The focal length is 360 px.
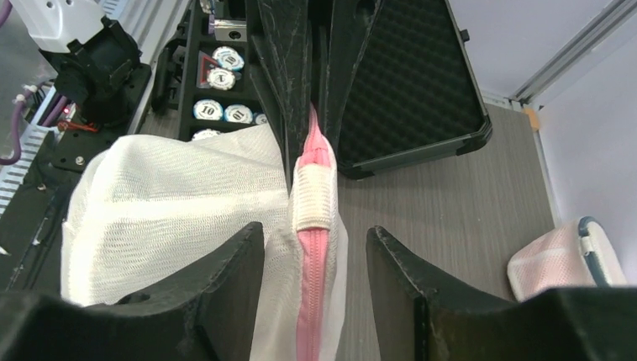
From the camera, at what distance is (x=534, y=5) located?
0.641 meters

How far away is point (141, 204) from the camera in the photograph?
0.168 m

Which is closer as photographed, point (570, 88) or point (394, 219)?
point (394, 219)

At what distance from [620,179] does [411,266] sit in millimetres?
660

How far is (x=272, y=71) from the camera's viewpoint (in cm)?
14.8

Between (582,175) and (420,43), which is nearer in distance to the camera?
(420,43)

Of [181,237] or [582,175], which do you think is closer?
[181,237]

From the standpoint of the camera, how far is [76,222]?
16.6 centimetres

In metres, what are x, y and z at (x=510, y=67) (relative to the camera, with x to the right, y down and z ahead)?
(0.407, -0.239, 0.767)

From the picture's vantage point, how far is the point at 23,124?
0.485m

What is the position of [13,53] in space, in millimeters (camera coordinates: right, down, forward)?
(-441, -183, 528)

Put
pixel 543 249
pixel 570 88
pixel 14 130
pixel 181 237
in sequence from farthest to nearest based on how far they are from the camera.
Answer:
pixel 570 88 → pixel 543 249 → pixel 14 130 → pixel 181 237

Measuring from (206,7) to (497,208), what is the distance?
1.927ft

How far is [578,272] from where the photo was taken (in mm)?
473

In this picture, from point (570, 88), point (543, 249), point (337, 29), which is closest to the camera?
point (337, 29)

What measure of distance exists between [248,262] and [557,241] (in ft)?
1.810

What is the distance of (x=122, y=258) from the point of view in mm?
163

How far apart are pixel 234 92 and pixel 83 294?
410mm

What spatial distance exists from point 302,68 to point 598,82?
0.731 metres

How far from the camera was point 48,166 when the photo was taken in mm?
463

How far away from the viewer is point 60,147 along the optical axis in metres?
0.473

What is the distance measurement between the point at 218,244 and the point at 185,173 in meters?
0.038

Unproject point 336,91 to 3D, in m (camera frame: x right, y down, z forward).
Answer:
(0.007, -0.035, 0.145)
